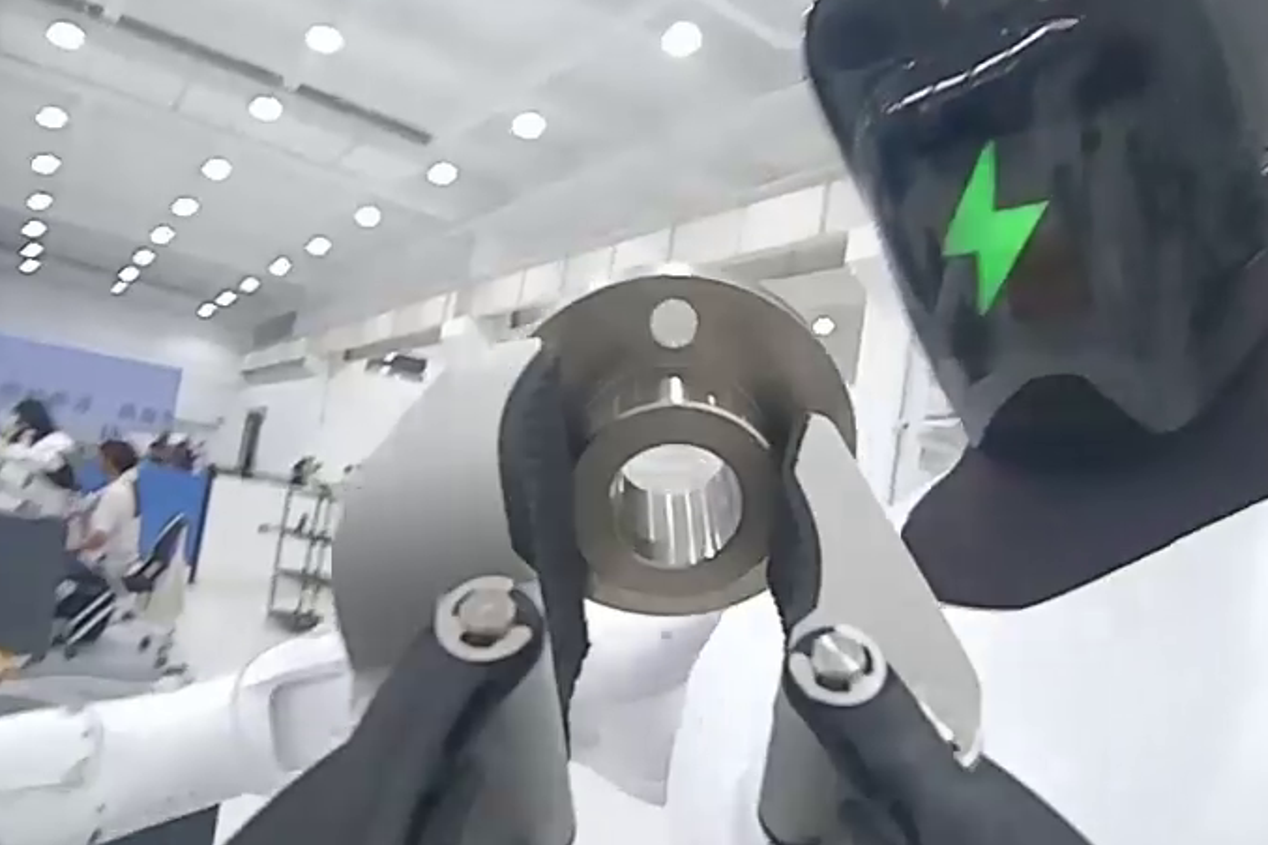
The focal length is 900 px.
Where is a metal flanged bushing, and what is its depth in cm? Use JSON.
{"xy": [654, 521], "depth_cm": 14.2}
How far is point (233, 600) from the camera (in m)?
5.450
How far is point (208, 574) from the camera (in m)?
5.484
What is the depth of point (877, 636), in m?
0.094
